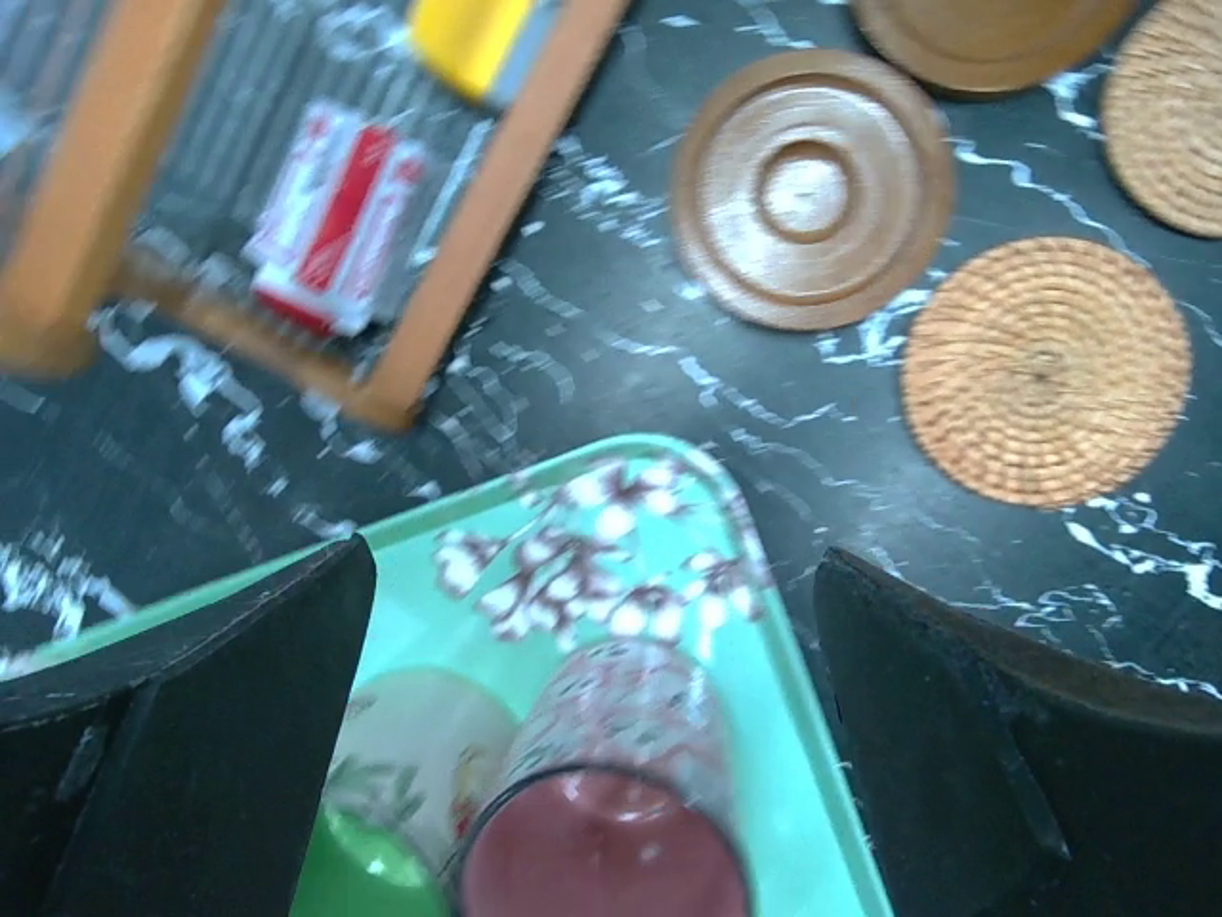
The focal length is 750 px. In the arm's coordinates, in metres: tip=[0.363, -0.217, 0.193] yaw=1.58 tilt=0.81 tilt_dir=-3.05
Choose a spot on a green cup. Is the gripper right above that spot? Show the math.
Green cup: at (358, 874)
Spot straight below the gripper: (631, 482)
Error right in the image ≈ -0.119 m
Error up in the image ≈ -0.172 m
Image right, in the arm's axes = (cos(yaw), sin(yaw)) = (cos(1.58), sin(1.58)) = (-0.009, 1.000)
Image up, in the arm's axes = (-sin(yaw), cos(yaw)) = (-1.000, -0.009)
Move = error right × image right + error up × image up = -0.119 × (-0.009, 1.000) + (-0.172) × (-1.000, -0.009) = (0.173, -0.117) m
Goal = tip + move = (0.363, -0.217) + (0.173, -0.117) = (0.536, -0.334) m
Distance to move = √(0.173² + (-0.117)²) = 0.209 m
Lined up (within 0.02 m)? 0.209 ≥ 0.02, so no
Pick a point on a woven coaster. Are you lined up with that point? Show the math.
Woven coaster: at (1051, 354)
Spot straight below the gripper: (631, 482)
Error right in the image ≈ 0.165 m
Error up in the image ≈ 0.053 m
Image right, in the arm's axes = (cos(yaw), sin(yaw)) = (cos(1.58), sin(1.58)) = (-0.009, 1.000)
Image up, in the arm's axes = (-sin(yaw), cos(yaw)) = (-1.000, -0.009)
Move = error right × image right + error up × image up = 0.165 × (-0.009, 1.000) + 0.053 × (-1.000, -0.009) = (-0.054, 0.165) m
Goal = tip + move = (0.363, -0.217) + (-0.054, 0.165) = (0.309, -0.052) m
Distance to move = √((-0.054)² + 0.165²) = 0.174 m
Lined up (within 0.02 m)? 0.174 ≥ 0.02, so no
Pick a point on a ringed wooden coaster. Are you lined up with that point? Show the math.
Ringed wooden coaster: at (812, 191)
Spot straight below the gripper: (631, 482)
Error right in the image ≈ 0.071 m
Error up in the image ≈ 0.118 m
Image right, in the arm's axes = (cos(yaw), sin(yaw)) = (cos(1.58), sin(1.58)) = (-0.009, 1.000)
Image up, in the arm's axes = (-sin(yaw), cos(yaw)) = (-1.000, -0.009)
Move = error right × image right + error up × image up = 0.071 × (-0.009, 1.000) + 0.118 × (-1.000, -0.009) = (-0.119, 0.070) m
Goal = tip + move = (0.363, -0.217) + (-0.119, 0.070) = (0.244, -0.147) m
Distance to move = √((-0.119)² + 0.070²) = 0.138 m
Lined up (within 0.02 m)? 0.138 ≥ 0.02, so no
